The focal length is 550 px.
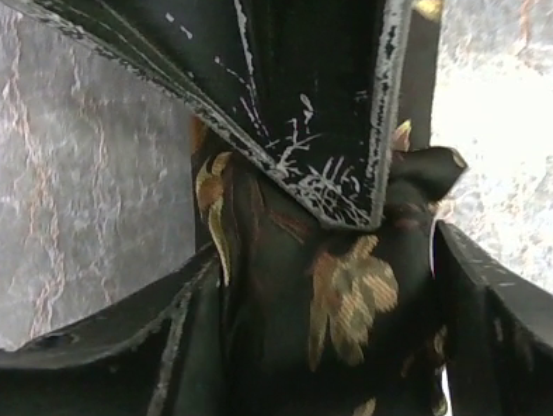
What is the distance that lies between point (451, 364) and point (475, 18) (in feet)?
0.331

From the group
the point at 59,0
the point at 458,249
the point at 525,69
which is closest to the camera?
the point at 59,0

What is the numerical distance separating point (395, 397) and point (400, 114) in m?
0.078

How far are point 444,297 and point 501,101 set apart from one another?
2.65 inches

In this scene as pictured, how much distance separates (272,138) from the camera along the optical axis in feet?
0.346

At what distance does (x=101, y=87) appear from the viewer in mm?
166

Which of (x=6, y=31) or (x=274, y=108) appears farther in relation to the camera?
(x=6, y=31)

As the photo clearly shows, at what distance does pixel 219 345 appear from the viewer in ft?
0.388

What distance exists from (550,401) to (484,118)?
0.113m

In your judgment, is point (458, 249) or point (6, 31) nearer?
point (458, 249)

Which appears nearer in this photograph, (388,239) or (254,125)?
(254,125)

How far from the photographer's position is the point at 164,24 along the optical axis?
0.090 m

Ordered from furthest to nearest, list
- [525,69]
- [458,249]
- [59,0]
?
1. [525,69]
2. [458,249]
3. [59,0]

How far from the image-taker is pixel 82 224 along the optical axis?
16.9 centimetres

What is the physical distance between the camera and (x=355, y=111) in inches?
3.71

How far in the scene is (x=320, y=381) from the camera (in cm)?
12.6

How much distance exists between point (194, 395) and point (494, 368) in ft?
0.167

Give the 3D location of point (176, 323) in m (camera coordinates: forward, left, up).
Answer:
(0.090, 0.015, -0.018)

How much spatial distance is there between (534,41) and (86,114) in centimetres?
13.6

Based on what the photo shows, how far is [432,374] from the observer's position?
12.9 centimetres

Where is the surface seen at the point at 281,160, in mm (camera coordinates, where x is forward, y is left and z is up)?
(110, -1, 9)

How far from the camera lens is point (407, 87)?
15.8cm

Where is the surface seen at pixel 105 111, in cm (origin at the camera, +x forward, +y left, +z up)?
(16.7, 4.9, 2.8)
